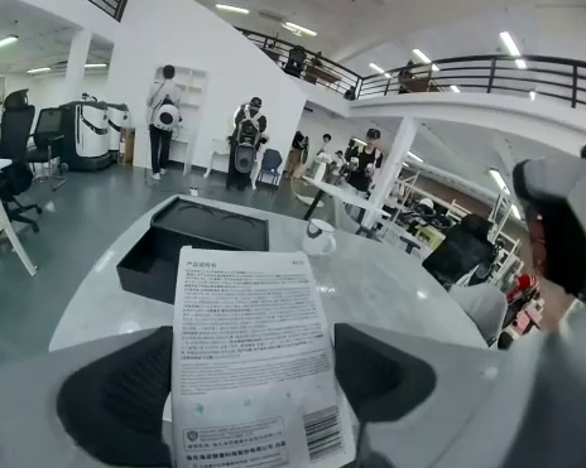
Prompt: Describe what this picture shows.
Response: A gripper holds a white package printed with text and a barcode above a pale table with an open black box and a white mug, while several people stand in a large workspace behind it.

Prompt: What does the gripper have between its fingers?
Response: A white package with printed text

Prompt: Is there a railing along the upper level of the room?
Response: Yes, there is

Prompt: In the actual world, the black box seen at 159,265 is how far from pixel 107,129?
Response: 3.6 m.

